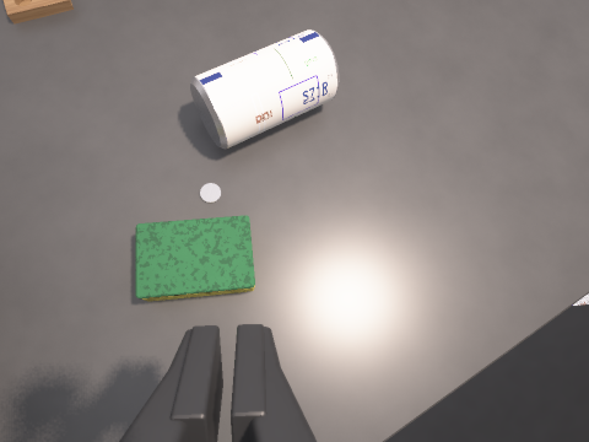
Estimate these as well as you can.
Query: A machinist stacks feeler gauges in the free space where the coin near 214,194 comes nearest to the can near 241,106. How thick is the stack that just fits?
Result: about 1.3 inches
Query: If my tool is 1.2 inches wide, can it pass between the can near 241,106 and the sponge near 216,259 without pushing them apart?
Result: yes
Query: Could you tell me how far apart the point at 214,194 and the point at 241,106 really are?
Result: about 3.3 inches
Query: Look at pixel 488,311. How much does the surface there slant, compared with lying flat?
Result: about 0 degrees
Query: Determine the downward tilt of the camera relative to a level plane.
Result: about 71 degrees
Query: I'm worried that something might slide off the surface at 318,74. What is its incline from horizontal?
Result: about 42 degrees
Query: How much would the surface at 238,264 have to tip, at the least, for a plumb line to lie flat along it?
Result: about 90 degrees
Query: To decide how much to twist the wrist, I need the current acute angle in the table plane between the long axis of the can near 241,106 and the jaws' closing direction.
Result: about 28 degrees
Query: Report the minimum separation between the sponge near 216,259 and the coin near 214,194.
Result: about 0.9 inches
